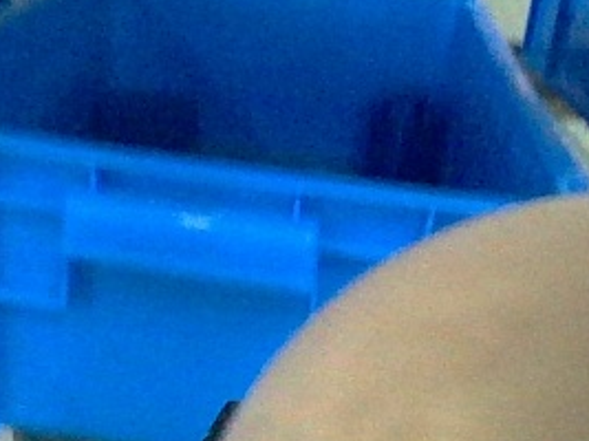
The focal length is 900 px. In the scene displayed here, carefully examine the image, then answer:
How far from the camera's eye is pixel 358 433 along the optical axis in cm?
7.9

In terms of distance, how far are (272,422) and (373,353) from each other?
12 mm

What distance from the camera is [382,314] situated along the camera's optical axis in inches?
3.51

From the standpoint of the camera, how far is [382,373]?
82 millimetres

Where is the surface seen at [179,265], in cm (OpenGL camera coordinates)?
(-4.7, -1.8, -36.2)

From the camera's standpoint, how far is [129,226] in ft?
1.179

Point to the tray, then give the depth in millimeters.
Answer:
[193, 245], 359 millimeters

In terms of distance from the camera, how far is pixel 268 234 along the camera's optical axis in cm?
35.8

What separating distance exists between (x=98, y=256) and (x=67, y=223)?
19mm

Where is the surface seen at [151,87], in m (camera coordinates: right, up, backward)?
(-0.124, 0.115, -0.759)

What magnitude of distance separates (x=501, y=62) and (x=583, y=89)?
1.410 feet

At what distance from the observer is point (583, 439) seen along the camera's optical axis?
7.1 centimetres

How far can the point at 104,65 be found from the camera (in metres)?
0.728

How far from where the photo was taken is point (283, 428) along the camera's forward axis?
0.085 meters
